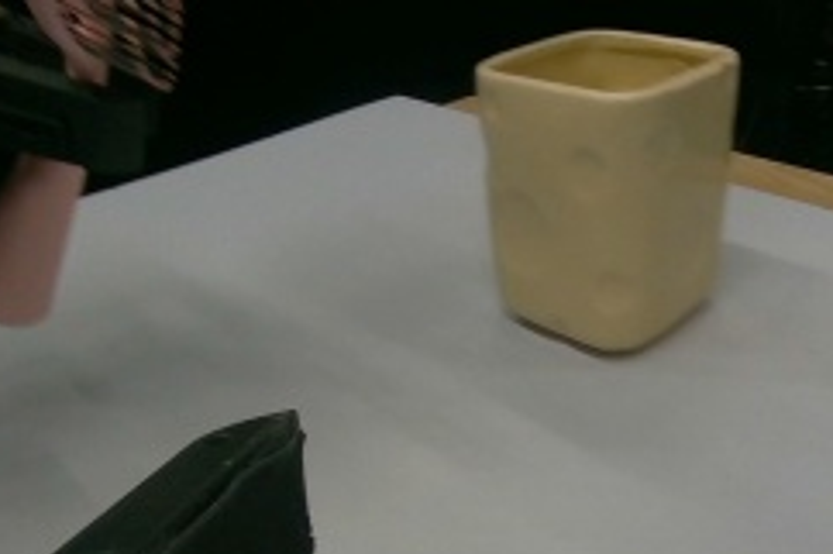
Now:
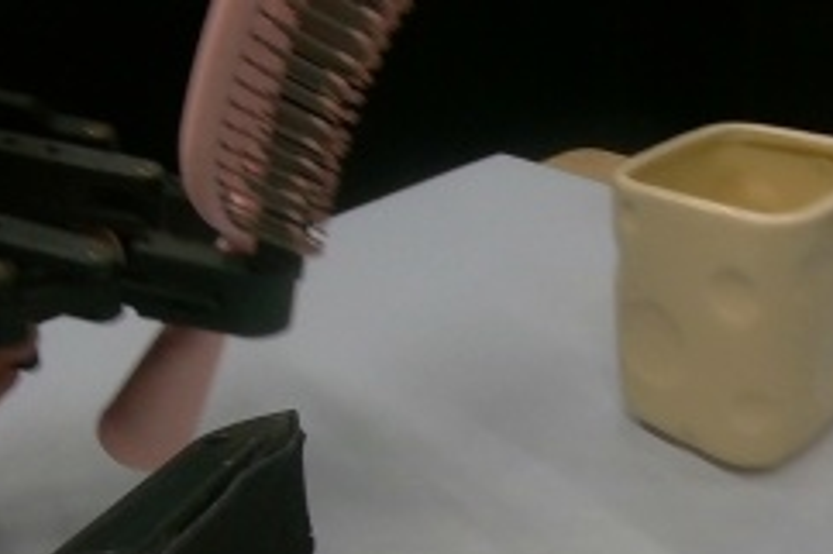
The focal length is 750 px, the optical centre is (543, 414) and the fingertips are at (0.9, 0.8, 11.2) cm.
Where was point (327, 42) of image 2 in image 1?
out of view
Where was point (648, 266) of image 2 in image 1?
[511, 155]
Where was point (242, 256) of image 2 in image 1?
[92, 85]
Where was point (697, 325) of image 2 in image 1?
[556, 207]
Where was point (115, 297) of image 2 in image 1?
out of view
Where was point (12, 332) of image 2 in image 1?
out of view
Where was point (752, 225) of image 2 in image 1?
[598, 102]
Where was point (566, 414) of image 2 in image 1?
[446, 313]
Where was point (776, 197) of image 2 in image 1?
[624, 83]
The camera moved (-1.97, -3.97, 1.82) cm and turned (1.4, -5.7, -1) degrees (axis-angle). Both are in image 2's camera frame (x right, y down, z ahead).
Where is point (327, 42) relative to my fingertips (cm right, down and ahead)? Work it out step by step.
In image 1: out of view, so can't triangulate
Depth ≈ 16.3 cm
Right of the camera ≈ -4.8 cm
Down from the camera ≈ -8.2 cm
Offset = (right, down, depth) - fingertips = (-4.8, -8.2, 16.3) - (0.9, 0.8, 11.2) = (-5.7, -9.0, 5.1) cm
Between the fingers? no
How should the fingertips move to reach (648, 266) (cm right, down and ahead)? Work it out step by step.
In image 1: (511, 155)
Lens distortion: small
Corrected for the turn = (511, 155) rotated by (-1.4, 5.7, 1) degrees = (590, 175)
Parallax in y = 175 - 266 = -91 px
Pixels from centre = 175 - 414 = -239 px
Depth = (focal length × move down - pixels from centre × move ahead) / parallax = (750 × (-3.97) - (-239) × 1.82) / (-91) = (-2977.5 - (-434.98)) / (-91) = -2542.52 / (-91) = 27.9 cm
Right of the camera = (x - centre x) × depth / focal length = (648 - 543) × 27.9 / 750 = 3.9 cm
Down from the camera = (y - centre y) × depth / focal length = (266 - 414) × 27.9 / 750 = -5.5 cm
Offset = (right, down, depth) - fingertips = (3.9, -5.5, 27.9) - (0.9, 0.8, 11.2) = (3.0, -6.3, 16.7) cm
Between the fingers? no
